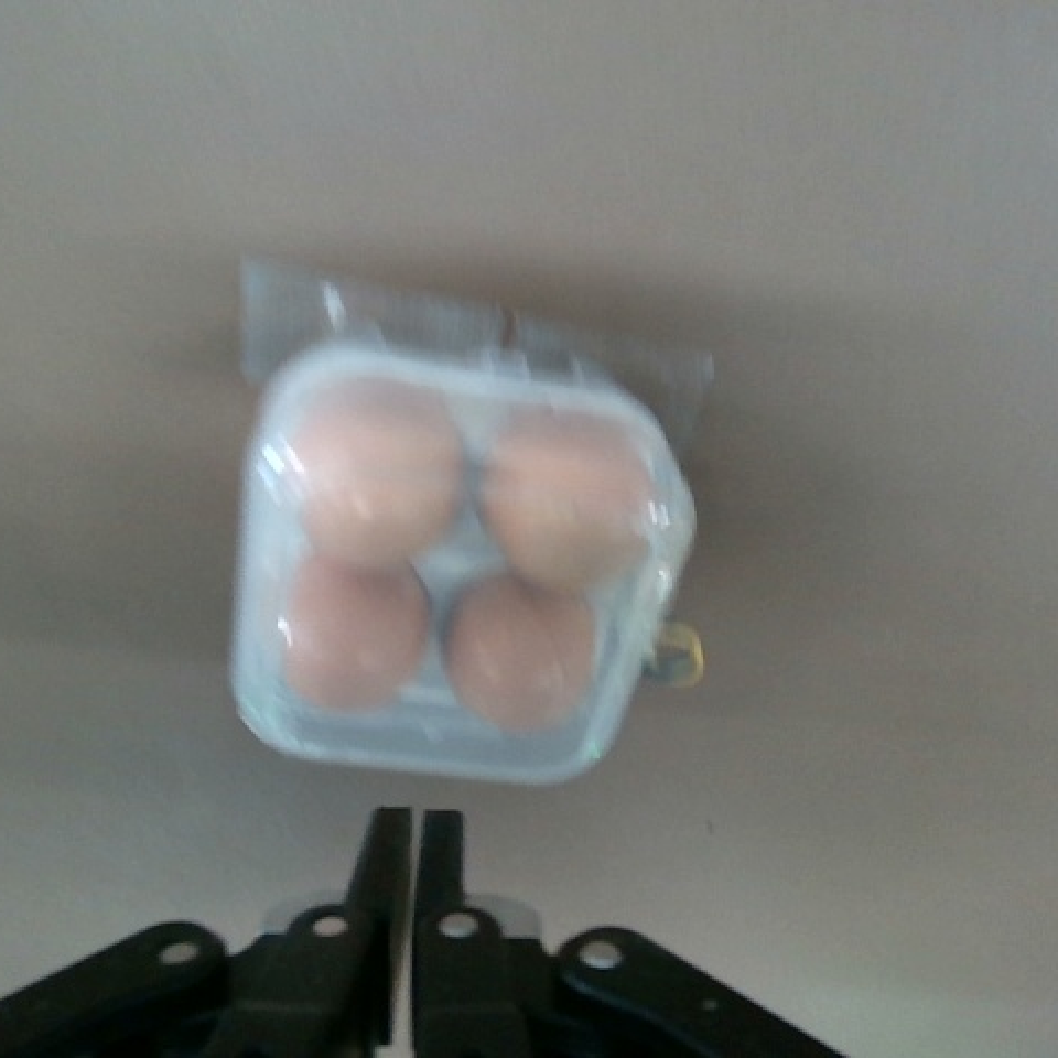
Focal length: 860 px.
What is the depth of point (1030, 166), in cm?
22.3
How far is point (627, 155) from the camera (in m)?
0.21
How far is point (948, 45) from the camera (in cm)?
20.8
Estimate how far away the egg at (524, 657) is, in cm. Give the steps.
Real span ≈ 3.8 cm
Opposite edges: (448, 635), (589, 676)
Span in pixels = √((589 − 448)² + (676 − 635)²) = 147 px
Distance = focal length × real span ÷ span in pixels = 860 × 3.8 ÷ 147 = 22.2 cm
